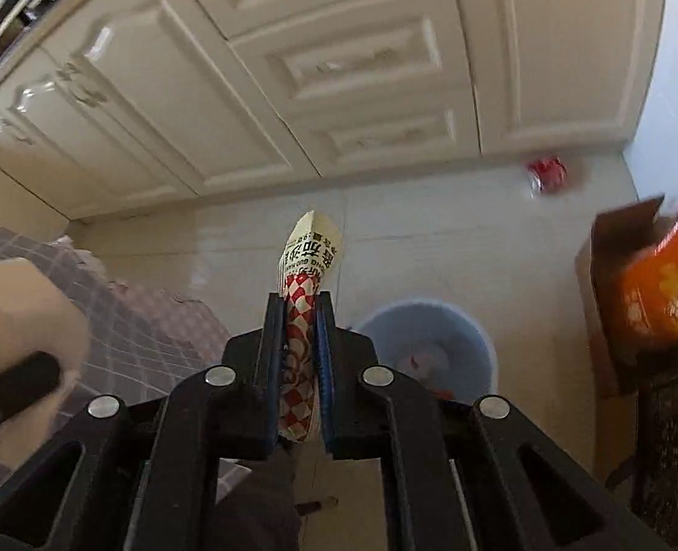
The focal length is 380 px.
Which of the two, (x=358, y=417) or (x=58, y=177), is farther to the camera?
(x=58, y=177)

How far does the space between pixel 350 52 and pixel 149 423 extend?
65.9cm

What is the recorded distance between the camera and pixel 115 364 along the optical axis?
0.31 metres

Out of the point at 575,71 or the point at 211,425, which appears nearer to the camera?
the point at 211,425

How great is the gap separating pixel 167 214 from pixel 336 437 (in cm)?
135.1

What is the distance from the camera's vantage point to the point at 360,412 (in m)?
0.09

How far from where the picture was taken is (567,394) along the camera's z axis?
65.2 centimetres

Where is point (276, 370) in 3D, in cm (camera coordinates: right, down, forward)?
(-1.6, 2.6, 9.7)

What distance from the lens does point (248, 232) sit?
108.5 cm

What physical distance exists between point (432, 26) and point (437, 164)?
412 mm

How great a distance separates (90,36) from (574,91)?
3.260 ft

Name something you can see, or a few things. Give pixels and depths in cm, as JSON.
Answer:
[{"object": "brown cardboard box", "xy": [601, 291], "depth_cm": 57.3}, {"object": "round pale-blue plastic waste bin", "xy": [425, 340], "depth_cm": 72.0}, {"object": "small red crumpled scrap", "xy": [546, 171], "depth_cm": 77.9}]

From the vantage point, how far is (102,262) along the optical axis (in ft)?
4.26

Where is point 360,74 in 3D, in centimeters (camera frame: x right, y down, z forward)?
(4.7, -36.6, 62.5)

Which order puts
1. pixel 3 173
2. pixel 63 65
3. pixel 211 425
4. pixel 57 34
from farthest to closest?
pixel 3 173 > pixel 63 65 > pixel 57 34 > pixel 211 425

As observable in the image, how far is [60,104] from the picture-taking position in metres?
0.70

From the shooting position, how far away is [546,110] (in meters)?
0.65

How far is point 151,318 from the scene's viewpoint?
1.660ft
